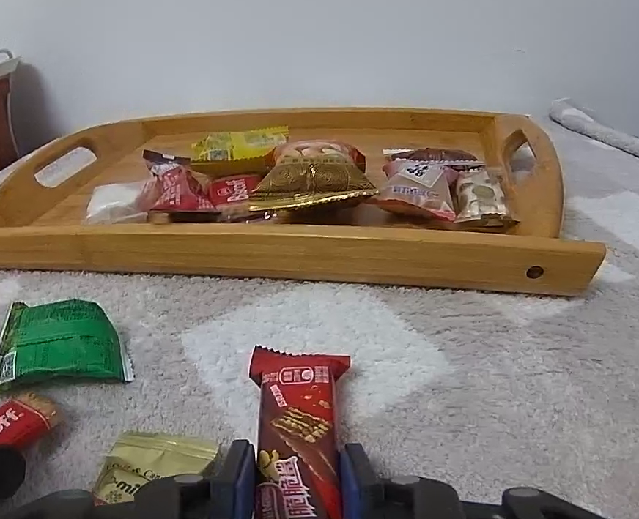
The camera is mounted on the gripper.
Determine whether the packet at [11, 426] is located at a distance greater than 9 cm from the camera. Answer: yes
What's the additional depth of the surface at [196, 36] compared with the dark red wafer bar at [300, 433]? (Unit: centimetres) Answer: 53.0
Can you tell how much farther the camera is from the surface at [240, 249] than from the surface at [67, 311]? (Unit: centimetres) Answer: 3.6
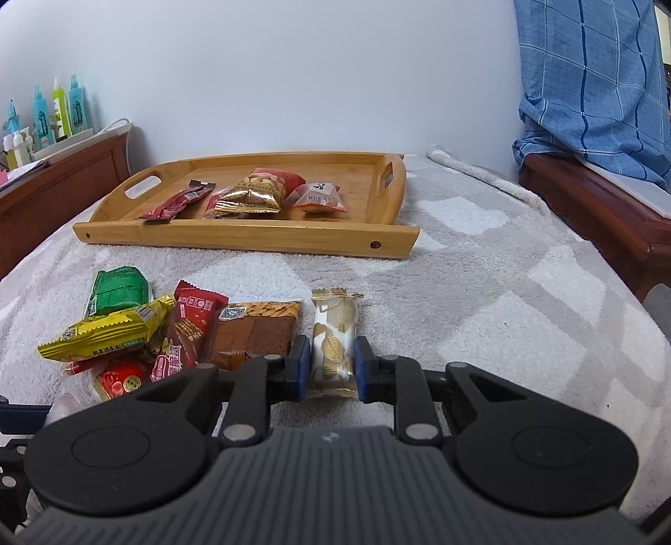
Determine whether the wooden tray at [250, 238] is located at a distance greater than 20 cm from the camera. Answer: yes
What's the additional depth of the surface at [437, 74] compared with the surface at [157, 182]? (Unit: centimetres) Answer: 12.2
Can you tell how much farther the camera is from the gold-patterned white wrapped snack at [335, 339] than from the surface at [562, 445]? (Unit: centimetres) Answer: 10.2
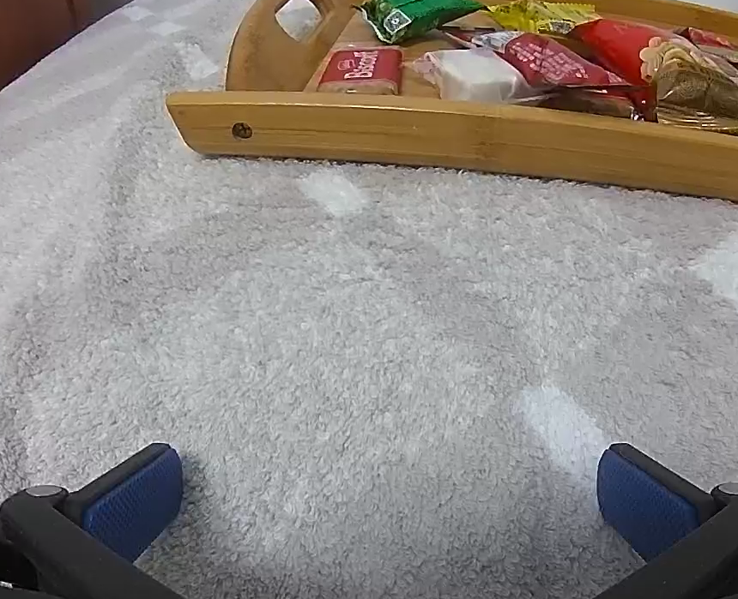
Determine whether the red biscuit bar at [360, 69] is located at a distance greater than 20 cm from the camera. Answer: yes
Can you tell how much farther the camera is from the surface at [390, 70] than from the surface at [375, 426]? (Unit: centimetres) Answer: 11.2
